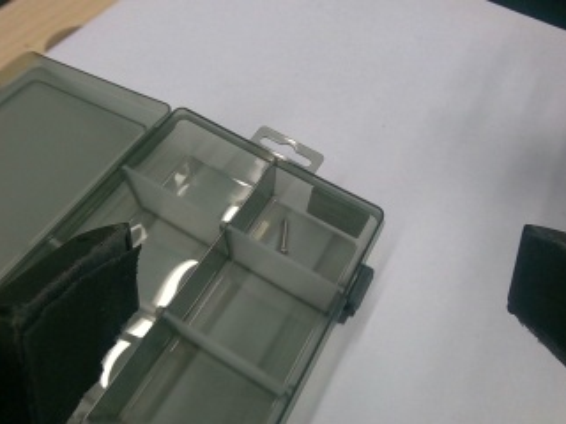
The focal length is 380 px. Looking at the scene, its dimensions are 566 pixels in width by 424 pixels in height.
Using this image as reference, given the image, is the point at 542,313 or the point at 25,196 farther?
the point at 25,196

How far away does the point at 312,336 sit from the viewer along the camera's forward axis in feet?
0.646

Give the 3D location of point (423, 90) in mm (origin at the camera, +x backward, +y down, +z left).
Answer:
(-298, -95, -110)

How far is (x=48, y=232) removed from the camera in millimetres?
176

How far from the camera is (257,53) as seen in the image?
302 millimetres

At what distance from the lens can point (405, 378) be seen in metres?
0.196

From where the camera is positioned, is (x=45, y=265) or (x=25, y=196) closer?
(x=45, y=265)

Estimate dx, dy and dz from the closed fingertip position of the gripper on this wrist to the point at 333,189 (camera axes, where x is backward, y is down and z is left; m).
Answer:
(-0.088, -0.018, -0.015)

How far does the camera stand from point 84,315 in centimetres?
6.7

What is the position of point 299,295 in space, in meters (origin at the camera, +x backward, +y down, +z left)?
(-0.206, 0.045, -0.009)

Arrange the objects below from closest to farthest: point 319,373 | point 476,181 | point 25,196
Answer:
point 319,373
point 25,196
point 476,181

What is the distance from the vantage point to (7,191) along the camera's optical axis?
8.82 inches

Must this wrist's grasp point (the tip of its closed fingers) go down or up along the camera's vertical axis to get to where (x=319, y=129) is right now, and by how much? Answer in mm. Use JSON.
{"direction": "up", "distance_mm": 65}

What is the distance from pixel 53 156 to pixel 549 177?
0.332 metres

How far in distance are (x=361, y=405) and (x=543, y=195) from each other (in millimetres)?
190

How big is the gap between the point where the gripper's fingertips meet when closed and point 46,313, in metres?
0.073

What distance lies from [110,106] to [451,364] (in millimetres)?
253

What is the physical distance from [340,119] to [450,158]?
0.082 m

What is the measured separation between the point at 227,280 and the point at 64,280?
0.152m

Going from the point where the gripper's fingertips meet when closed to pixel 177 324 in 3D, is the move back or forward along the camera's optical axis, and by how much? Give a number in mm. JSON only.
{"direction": "forward", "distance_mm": 54}

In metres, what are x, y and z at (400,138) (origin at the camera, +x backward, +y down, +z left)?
(-0.272, -0.052, -0.084)

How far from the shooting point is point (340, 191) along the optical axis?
19.9 centimetres

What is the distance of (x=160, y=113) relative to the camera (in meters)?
0.227

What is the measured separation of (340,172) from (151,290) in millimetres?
138

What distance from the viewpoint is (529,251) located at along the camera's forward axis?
80mm

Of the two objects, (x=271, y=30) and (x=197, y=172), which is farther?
(x=271, y=30)

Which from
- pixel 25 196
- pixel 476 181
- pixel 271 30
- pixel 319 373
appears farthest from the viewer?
pixel 271 30
